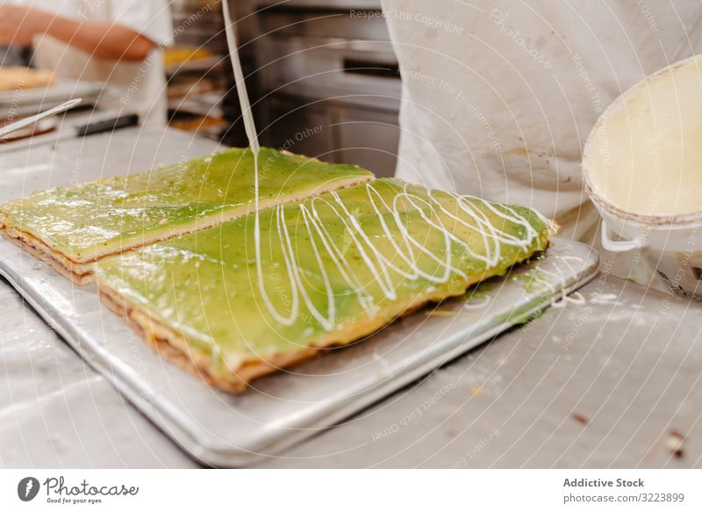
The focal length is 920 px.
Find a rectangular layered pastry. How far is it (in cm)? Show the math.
Location: (312, 274)
Edges: (119, 313), (547, 221)
Size in the image = √((547 − 119)² + (313 − 221)²) = 438 px
Physical size ≈ 45.6 cm
Distance = focal length × physical size ÷ size in the image = 920 × 45.6 ÷ 438 = 95.8 cm
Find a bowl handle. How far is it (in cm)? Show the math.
Location: (619, 242)
Edges: (602, 237), (642, 246)
Size in the image = √((642 − 602)² + (246 − 237)²) = 41 px
Physical size ≈ 4.4 cm
Distance = focal length × physical size ÷ size in the image = 920 × 4.4 ÷ 41 = 98.7 cm
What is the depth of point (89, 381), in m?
0.894
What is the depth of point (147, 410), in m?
0.841
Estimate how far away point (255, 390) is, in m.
0.850
